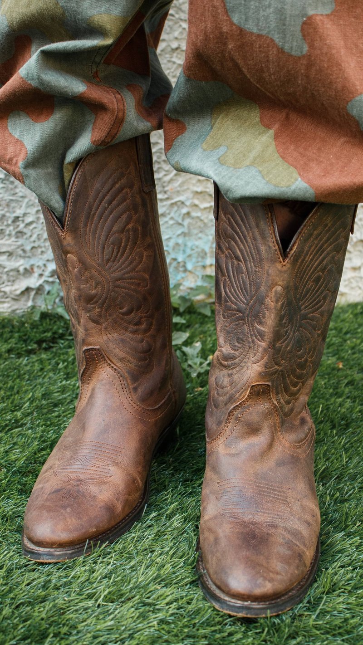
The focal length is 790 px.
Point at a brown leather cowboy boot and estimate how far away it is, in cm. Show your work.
Pixel: (110, 357)
Endpoints: (87, 551), (129, 141)
Size in the image = √((129 − 87)² + (551 − 141)²) = 412 px
True size ≈ 40.5 cm
Distance from the camera = focal length × true size / size in the image = 790 × 40.5 / 412 = 77.7 cm
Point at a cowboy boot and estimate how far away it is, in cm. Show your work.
Pixel: (265, 406)
Endpoints: (249, 616), (271, 206)
Size in the image = √((271 − 249)² + (616 − 206)²) = 411 px
True size ≈ 36.9 cm
Distance from the camera = focal length × true size / size in the image = 790 × 36.9 / 411 = 70.9 cm
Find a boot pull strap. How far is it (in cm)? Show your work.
Pixel: (145, 162)
Endpoints: (142, 134), (149, 192)
Size in the image = √((149 − 142)² + (192 − 134)²) = 58 px
True size ≈ 5.8 cm
Distance from the camera = focal length × true size / size in the image = 790 × 5.8 / 58 = 79.0 cm
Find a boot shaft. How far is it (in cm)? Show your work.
Pixel: (116, 264)
Endpoints: (100, 150), (139, 402)
Size in the image = √((139 − 100)² + (402 − 150)²) = 255 px
True size ≈ 25.2 cm
Distance from the camera = focal length × true size / size in the image = 790 × 25.2 / 255 = 78.1 cm
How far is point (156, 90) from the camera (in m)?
0.785
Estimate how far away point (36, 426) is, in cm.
91.6
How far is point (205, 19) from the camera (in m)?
0.627
